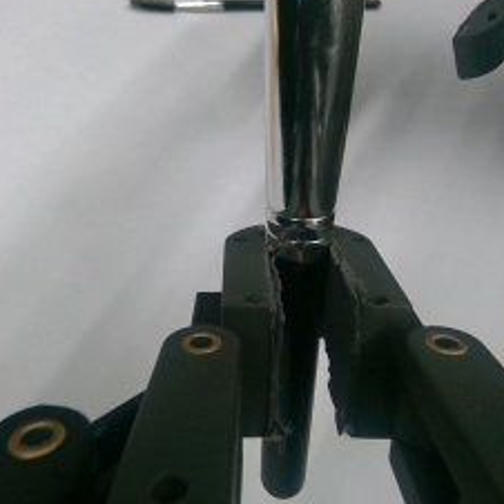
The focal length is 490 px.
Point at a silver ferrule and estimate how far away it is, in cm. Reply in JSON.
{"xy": [313, 10], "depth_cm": 7.3}
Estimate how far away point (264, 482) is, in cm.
12.3
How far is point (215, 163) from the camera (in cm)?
24.2
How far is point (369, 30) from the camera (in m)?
0.321
